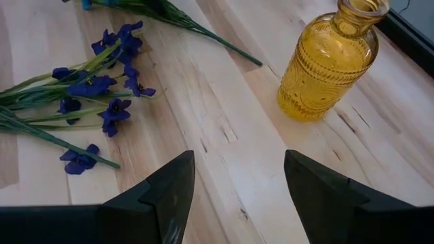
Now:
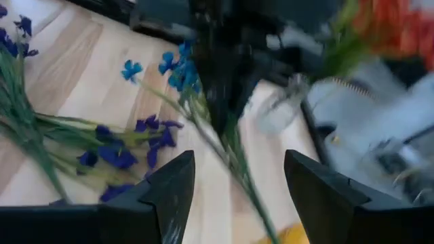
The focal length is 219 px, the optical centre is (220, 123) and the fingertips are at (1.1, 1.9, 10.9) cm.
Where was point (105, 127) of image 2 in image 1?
[61, 69]
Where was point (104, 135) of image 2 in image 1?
[66, 76]
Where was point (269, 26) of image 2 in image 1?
out of view
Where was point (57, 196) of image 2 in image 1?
[63, 149]
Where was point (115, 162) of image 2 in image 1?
[89, 92]
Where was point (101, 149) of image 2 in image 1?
[70, 89]
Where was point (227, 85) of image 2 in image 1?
out of view
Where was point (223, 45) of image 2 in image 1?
out of view
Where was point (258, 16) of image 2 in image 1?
out of view
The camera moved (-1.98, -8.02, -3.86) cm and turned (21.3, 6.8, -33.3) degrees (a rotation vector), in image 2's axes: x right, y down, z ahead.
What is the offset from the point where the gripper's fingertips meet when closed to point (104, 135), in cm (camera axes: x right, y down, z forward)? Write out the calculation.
Match in image 1: (66, 76)
Lens distortion: small
Corrected for the turn = (66, 76) rotated by (-21.3, -6.8, 33.3) degrees = (70, 69)
Disparity in y = 69 - 135 = -66 px
Pixels from centre = 69 - 123 = -54 px
Depth = (focal length * move down - pixels from centre * move ahead) / disparity = (219 * (-8.02) - (-54) * (-3.86)) / (-66) = (-1756.38 - 208.44) / (-66) = -1964.82 / (-66) = 29.8 cm
Right of the camera: about -16.0 cm
Down from the camera: about 1.7 cm
Offset = (right, down, depth) - fingertips = (-16.0, 1.7, 29.8) - (1.1, 1.9, 10.9) = (-17.1, -0.2, 18.9) cm
Between the fingers? no
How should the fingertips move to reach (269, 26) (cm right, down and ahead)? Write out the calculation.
Match in image 1: out of view, so can't triangulate
Depth by eye: about 18.0 cm
Right of the camera = (x - centre x) * depth / focal length = (269 - 220) * 18.0 / 219 = 4.0 cm
Down from the camera = (y - centre y) * depth / focal length = (26 - 123) * 18.0 / 219 = -8.0 cm
Offset = (right, down, depth) - fingertips = (4.0, -8.0, 18.0) - (1.1, 1.9, 10.9) = (2.9, -9.9, 7.1) cm
Between the fingers? no
